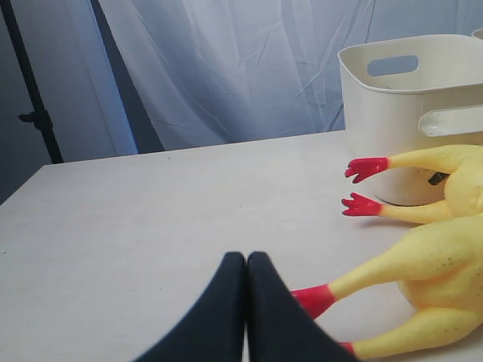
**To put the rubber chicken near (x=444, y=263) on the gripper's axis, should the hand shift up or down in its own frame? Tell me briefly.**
The gripper should go down.

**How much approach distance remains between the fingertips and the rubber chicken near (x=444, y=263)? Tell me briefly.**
Around 137 mm forward.

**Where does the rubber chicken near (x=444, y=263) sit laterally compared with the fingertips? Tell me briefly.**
Just about 139 mm right.

